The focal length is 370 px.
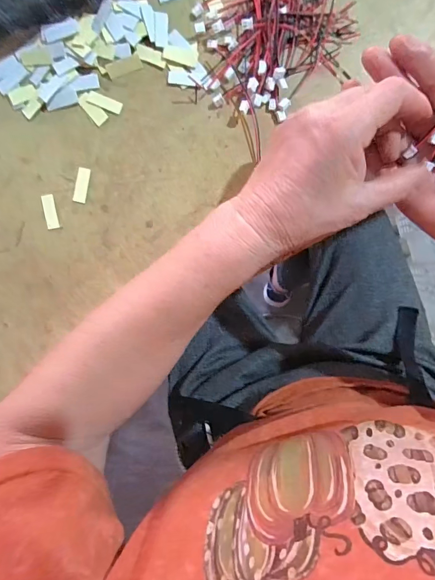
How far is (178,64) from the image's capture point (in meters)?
0.292

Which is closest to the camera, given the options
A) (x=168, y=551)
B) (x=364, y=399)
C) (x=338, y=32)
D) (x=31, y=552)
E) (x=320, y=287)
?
(x=31, y=552)

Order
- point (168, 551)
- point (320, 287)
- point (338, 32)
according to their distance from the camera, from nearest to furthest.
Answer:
point (168, 551) → point (338, 32) → point (320, 287)

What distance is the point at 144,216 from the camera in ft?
0.995

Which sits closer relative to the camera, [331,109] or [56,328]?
[331,109]

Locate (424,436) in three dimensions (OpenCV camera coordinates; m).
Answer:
(0.155, 0.109, 0.268)

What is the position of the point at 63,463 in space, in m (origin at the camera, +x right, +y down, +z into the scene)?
(-0.101, 0.115, 0.244)

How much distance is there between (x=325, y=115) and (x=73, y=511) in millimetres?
280

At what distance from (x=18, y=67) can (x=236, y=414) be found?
0.388 meters

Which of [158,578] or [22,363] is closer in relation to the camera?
[158,578]

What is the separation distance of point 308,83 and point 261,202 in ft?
0.431

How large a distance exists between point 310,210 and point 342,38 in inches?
6.59

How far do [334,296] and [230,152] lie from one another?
29.4cm

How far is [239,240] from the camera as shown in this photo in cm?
23.1

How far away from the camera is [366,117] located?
0.204m

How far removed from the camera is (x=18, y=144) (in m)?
0.305

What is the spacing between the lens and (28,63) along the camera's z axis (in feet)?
0.969

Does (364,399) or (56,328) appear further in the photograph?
(364,399)

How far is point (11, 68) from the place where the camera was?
11.76 inches

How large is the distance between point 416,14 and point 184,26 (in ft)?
0.595

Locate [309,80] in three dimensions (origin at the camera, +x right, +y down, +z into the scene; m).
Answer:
(0.073, -0.166, 0.289)

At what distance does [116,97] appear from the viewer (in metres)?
0.298

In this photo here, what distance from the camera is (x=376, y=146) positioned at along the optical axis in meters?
0.257
